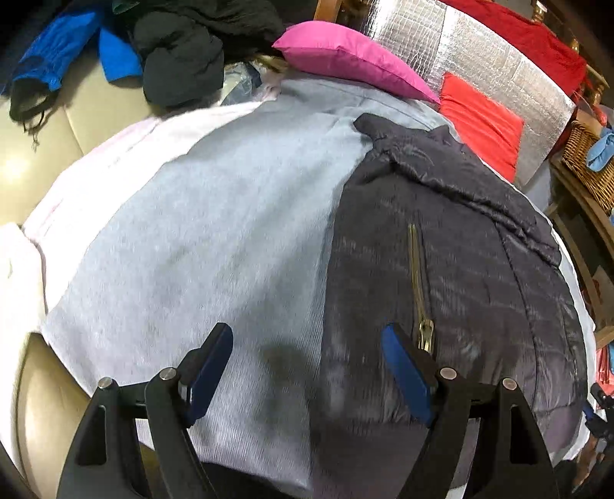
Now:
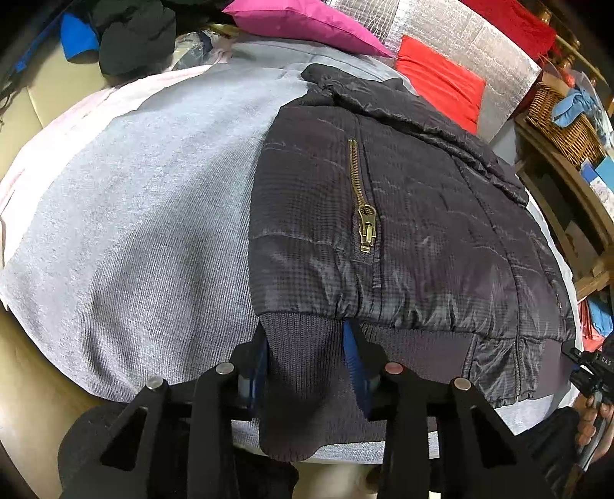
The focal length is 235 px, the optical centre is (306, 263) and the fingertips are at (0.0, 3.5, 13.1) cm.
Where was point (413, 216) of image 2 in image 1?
[461, 321]
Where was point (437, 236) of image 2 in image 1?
[477, 344]
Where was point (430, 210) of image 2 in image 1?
[475, 308]
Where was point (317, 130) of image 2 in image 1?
[382, 220]
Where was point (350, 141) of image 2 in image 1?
[411, 228]
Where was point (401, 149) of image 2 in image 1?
[453, 230]
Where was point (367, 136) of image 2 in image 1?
[425, 218]
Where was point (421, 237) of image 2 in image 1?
[465, 344]
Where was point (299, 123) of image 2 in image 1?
[365, 213]
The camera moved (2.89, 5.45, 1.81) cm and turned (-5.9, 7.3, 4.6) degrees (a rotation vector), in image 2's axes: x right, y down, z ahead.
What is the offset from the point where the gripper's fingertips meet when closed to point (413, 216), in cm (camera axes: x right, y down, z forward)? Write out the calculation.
Same point in image 1: (461, 321)
Lens distortion: too large to triangulate
Estimated depth ~ 14.9 cm
Right of the camera ~ 7.4 cm
Down from the camera ~ -3.3 cm
From the fingertips = (right, down, depth) - fingertips = (7.4, -3.3, 14.9) - (0.0, 3.5, 13.1) = (7.4, -6.8, 1.8) cm
Between the fingers? no
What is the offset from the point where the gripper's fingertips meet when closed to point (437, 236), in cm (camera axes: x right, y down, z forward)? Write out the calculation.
Same point in image 1: (477, 344)
Lens distortion: too large to triangulate
Estimated depth ~ 14.6 cm
Right of the camera ~ 9.2 cm
Down from the camera ~ -1.9 cm
From the fingertips = (right, down, depth) - fingertips = (9.2, -1.9, 14.6) - (0.0, 3.5, 13.1) = (9.2, -5.4, 1.5) cm
Between the fingers? no
